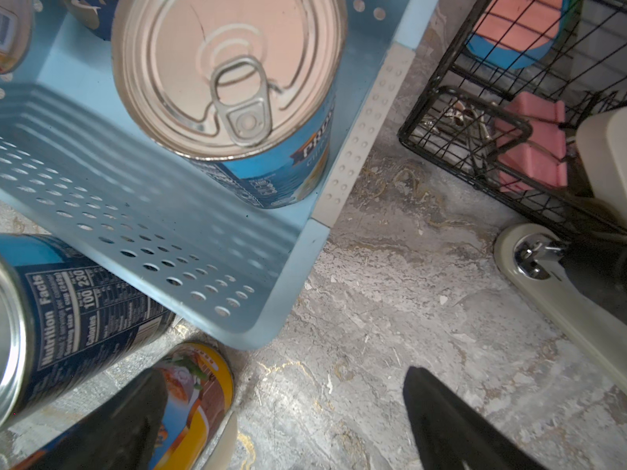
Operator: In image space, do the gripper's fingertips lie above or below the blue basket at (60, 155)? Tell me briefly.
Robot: In the shot, the gripper's fingertips are below the blue basket at (60, 155).
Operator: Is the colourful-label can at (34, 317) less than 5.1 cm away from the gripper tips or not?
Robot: No
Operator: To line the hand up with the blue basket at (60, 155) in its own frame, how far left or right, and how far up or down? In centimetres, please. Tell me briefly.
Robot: Move the gripper 20.0 cm left and 4.1 cm up.
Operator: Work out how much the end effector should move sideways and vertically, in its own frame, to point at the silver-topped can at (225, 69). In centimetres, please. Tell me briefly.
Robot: Shift 2.4 cm left and 9.5 cm up.
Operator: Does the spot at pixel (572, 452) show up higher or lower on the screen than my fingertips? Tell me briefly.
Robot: The spot at pixel (572, 452) is lower in the picture.
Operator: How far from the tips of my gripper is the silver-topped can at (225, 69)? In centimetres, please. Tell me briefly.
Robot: My estimate: 10.9 cm.
